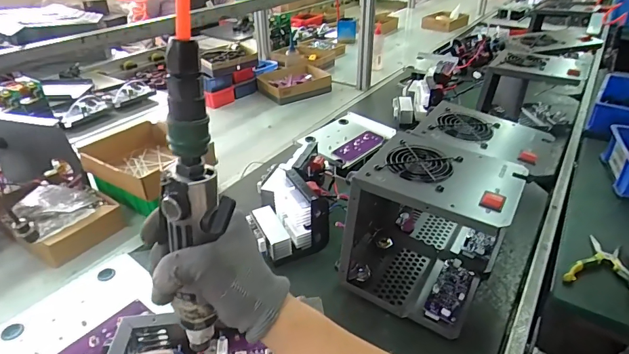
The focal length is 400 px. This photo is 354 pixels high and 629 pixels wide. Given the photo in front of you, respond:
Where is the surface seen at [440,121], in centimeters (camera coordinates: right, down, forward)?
(19.7, -8.6, 62.0)

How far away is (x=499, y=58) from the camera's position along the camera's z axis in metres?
0.862

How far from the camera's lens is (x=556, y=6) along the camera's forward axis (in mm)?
1250

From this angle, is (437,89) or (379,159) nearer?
(379,159)

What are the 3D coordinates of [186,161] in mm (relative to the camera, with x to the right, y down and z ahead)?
(-88, -10, 273)

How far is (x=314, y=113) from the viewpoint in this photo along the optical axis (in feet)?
3.966

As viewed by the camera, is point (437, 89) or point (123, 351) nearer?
point (123, 351)

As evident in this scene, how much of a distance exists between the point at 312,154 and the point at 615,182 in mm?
615

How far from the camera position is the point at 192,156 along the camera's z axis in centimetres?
27.2

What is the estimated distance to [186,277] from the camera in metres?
0.278

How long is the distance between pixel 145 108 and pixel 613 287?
4.238 feet

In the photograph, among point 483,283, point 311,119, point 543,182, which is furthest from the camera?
point 311,119

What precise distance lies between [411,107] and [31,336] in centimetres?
92.6

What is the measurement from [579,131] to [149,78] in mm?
1523

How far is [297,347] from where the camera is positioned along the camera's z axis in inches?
12.09

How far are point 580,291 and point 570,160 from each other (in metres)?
0.405

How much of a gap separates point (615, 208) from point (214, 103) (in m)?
1.049

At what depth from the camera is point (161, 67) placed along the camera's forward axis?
1758mm

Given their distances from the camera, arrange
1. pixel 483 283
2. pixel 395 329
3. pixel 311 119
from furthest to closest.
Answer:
1. pixel 311 119
2. pixel 483 283
3. pixel 395 329

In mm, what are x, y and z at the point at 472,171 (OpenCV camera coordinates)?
(199, -7, 503)

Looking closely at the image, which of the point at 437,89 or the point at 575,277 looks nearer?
the point at 575,277

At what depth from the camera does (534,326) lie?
58.1 centimetres

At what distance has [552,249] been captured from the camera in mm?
692
